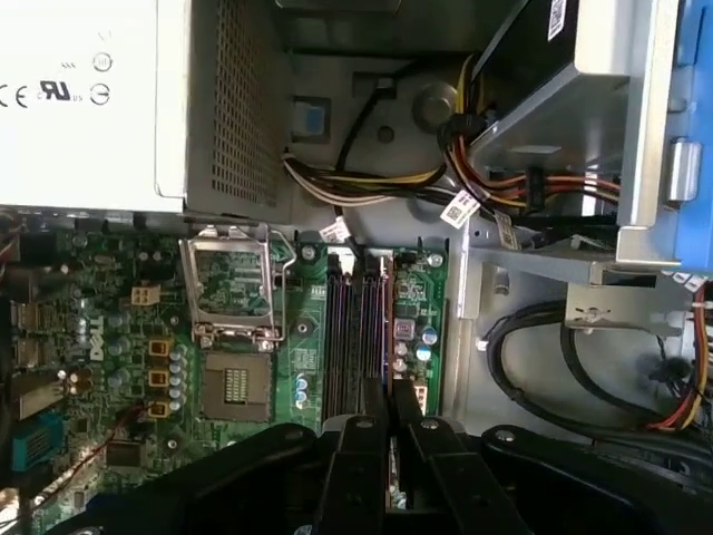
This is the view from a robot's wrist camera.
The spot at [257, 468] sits 0.095 metres from the camera.
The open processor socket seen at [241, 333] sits 0.249 metres from the camera.
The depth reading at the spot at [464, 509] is 0.075 metres.
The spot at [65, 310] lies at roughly 0.255 metres from the camera.
